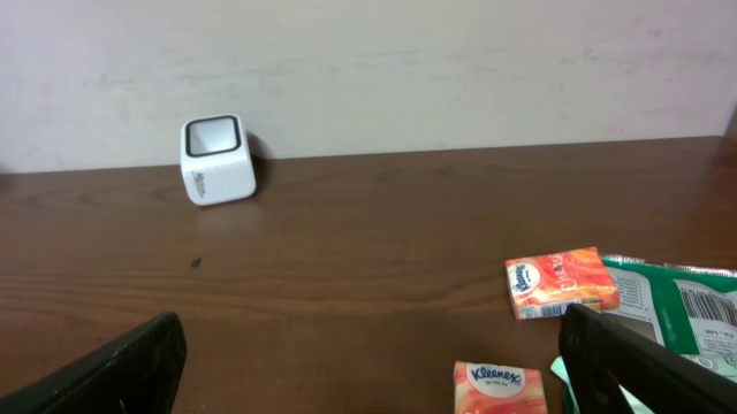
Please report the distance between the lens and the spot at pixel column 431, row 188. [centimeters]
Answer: Its depth is about 51.2 centimeters.
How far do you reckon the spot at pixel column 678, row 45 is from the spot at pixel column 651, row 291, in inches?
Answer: Somewhere around 17.1 inches.
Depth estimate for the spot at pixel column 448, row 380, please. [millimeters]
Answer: About 265 millimeters.
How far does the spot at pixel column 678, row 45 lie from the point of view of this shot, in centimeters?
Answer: Estimated at 53.0 centimeters.
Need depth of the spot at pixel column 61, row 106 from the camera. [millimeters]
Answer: Approximately 584 millimeters.
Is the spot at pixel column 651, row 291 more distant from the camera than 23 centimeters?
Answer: yes
